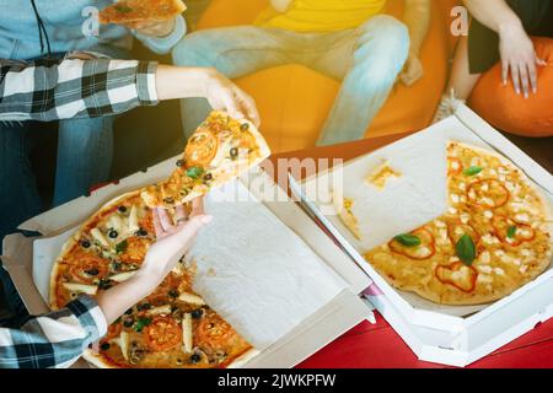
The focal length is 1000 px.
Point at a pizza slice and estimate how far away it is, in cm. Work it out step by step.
Pixel: (210, 160)
Edge pixels: (148, 205), (254, 128)
Size in pixels = sqrt((254 - 148)^2 + (205 - 128)^2) = 131 px
Actual size ≈ 17.3 cm
Depth = focal length * actual size / size in pixels = 1000 * 17.3 / 131 = 132.1 cm
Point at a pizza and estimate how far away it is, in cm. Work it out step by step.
Pixel: (156, 313)
Edge pixels: (78, 230), (210, 365)
Size in pixels = sqrt((210 - 78)^2 + (365 - 230)^2) = 189 px
Actual size ≈ 24.0 cm
Depth = focal length * actual size / size in pixels = 1000 * 24.0 / 189 = 127.0 cm
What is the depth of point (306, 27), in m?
1.41
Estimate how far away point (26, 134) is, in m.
1.40
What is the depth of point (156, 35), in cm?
135.8
